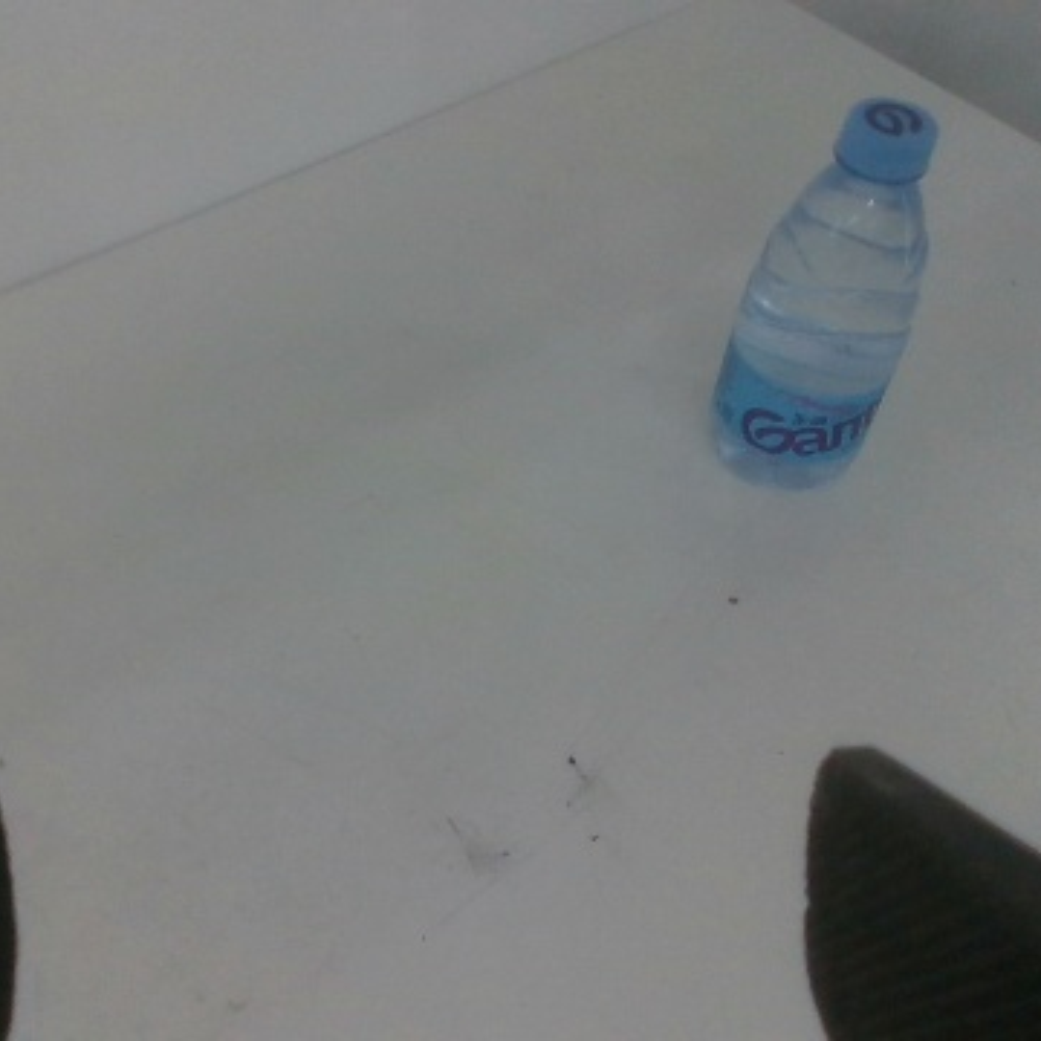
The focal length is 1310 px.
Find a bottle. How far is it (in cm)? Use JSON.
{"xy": [834, 287], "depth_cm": 47.5}
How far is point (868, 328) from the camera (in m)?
0.482
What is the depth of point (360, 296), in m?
0.646
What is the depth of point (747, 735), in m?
0.487
